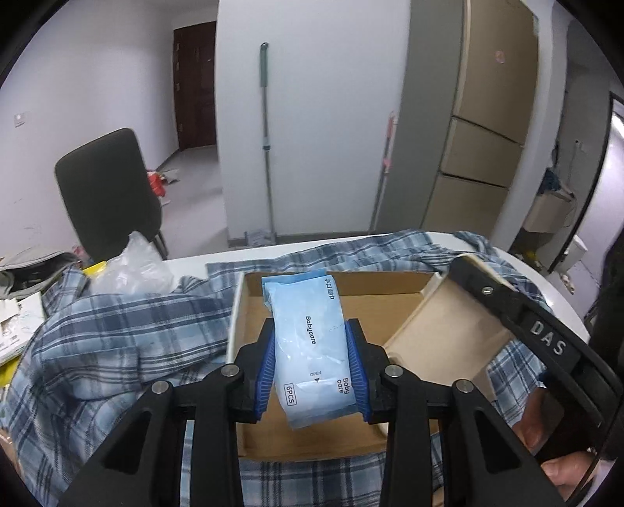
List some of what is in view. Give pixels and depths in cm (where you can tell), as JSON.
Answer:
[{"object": "open cardboard box", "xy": [234, 312], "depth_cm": 20.9}, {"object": "dark chair", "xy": [105, 195]}, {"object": "light blue Babycare wipes pack", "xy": [312, 343], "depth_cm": 10.4}, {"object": "white round table", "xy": [187, 263], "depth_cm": 31.9}, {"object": "blue plaid shirt", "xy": [117, 332], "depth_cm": 16.0}, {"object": "clear plastic bag", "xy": [133, 265]}]

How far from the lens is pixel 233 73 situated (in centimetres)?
81.5

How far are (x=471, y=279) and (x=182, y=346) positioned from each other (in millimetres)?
247

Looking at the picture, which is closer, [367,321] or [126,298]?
[126,298]

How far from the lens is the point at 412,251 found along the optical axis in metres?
0.373

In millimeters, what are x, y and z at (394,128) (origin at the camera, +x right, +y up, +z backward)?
(465, 757, -1141)

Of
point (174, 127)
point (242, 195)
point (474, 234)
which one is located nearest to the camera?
point (474, 234)

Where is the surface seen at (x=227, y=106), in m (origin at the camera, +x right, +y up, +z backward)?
(-0.405, 0.757, -0.928)

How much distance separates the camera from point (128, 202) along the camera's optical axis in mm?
689

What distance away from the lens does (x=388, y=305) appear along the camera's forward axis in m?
0.284

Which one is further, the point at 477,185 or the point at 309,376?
the point at 477,185

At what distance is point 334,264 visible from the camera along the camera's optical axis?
1.114ft

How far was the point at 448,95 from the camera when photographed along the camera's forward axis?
0.652m

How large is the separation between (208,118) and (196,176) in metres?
1.344

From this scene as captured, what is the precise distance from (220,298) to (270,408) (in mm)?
131

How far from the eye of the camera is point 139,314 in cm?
18.5

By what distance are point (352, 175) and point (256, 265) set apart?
3.738ft

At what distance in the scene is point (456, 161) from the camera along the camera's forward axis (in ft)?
2.564
